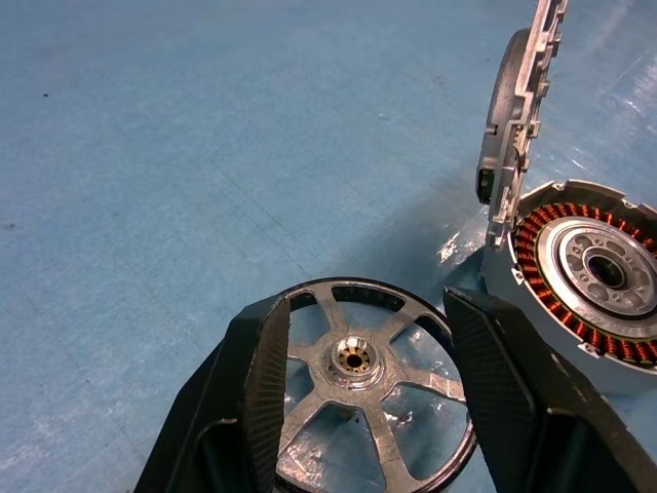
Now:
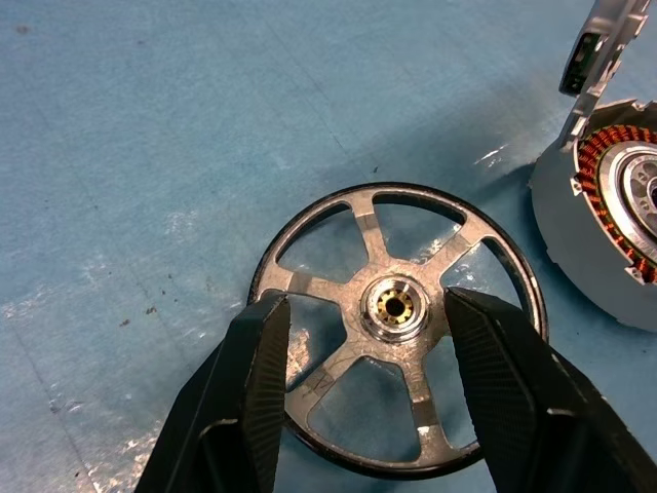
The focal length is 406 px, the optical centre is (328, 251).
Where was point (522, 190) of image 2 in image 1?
[476, 278]
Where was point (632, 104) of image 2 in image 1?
[553, 185]
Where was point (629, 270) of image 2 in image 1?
[582, 346]
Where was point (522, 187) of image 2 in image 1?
[476, 275]
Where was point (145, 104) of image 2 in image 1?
[123, 271]
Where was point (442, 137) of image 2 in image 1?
[396, 242]
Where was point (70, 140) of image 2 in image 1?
[59, 320]
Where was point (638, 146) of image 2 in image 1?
[566, 222]
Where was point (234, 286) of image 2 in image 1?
hidden
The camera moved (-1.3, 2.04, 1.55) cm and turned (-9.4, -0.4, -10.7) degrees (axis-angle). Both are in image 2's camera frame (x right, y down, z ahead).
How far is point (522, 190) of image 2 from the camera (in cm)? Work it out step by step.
Same point in image 1: (476, 278)
Lens distortion: small
Without the rotation = (476, 278) rotated by (9.4, 0.4, 10.7) degrees = (477, 239)
Shift in y = 239 - 190 = 49 px
Pixels from centre = 239 - 251 = -12 px
Depth = (focal length * move down - pixels from centre * move ahead) / shift = (406 * 2.04 - (-12) * 1.55) / 49 = (828.24 - (-18.6)) / 49 = 846.84 / 49 = 17.3 cm
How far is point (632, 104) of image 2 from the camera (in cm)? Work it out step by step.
Same point in image 1: (553, 185)
Lens distortion: too large to triangulate
Estimated depth ~ 16.4 cm
